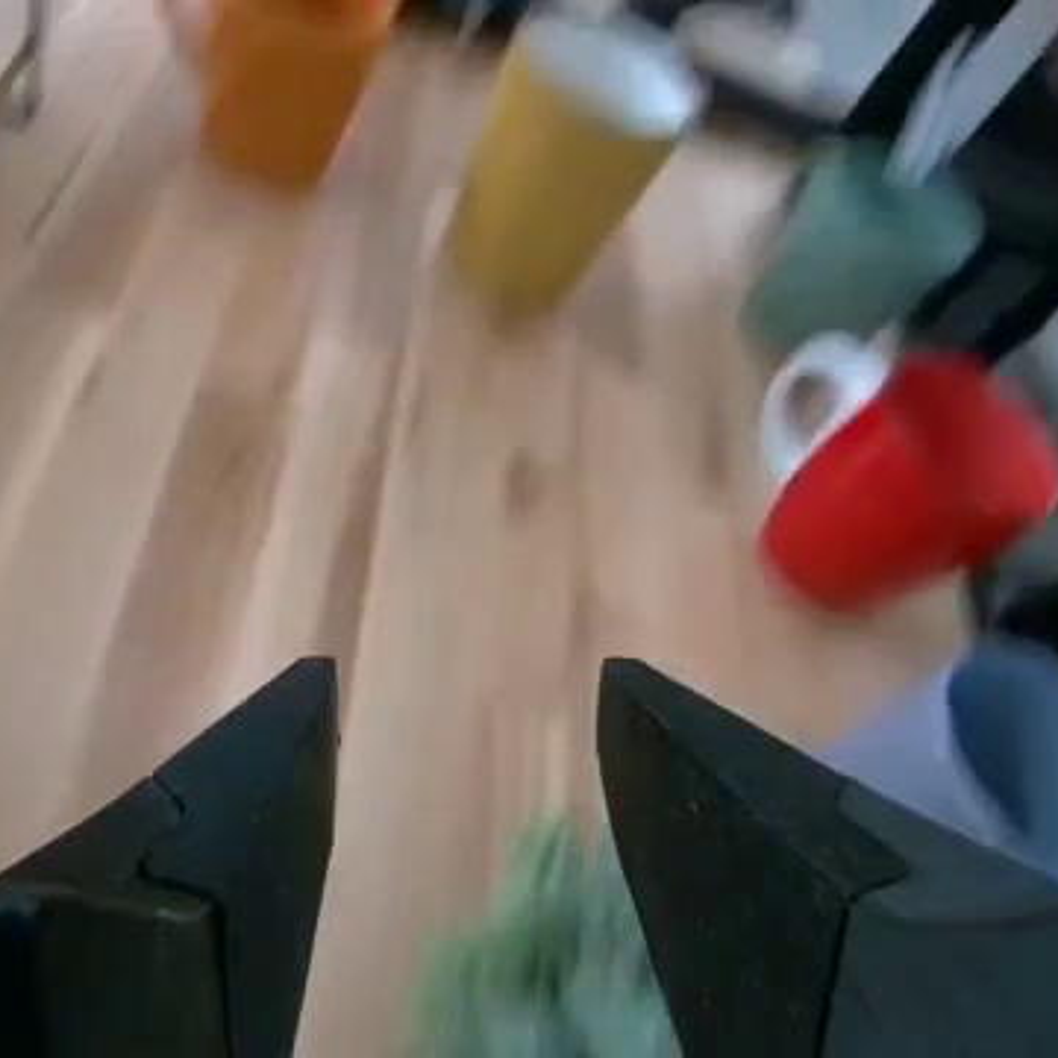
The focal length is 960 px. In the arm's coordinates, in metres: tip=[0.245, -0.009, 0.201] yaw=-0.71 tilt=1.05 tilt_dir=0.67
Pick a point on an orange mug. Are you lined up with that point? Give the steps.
Orange mug: at (280, 54)
Where the gripper would land, going straight down: (202, 1051)
Offset right in the image ≈ -0.028 m, after correcting for the viewing angle (in raw pixels, the point is right of the landing spot)
Offset up in the image ≈ 0.386 m
Image right, in the arm's axes = (cos(yaw), sin(yaw)) = (cos(-0.71), sin(-0.71)) = (0.758, -0.652)
Image up, in the arm's axes = (-sin(yaw), cos(yaw)) = (0.652, 0.758)
Move = offset right * image right + offset up * image up = -0.028 * (0.758, -0.652) + 0.386 * (0.652, 0.758) = (0.230, 0.311) m
Goal = tip + move = (0.245, -0.009) + (0.230, 0.311) = (0.475, 0.302) m
Length of the move = sqrt(0.230^2 + 0.311^2) = 0.387 m
Lined up (within 0.02 m)? 0.387 >= 0.02, so no
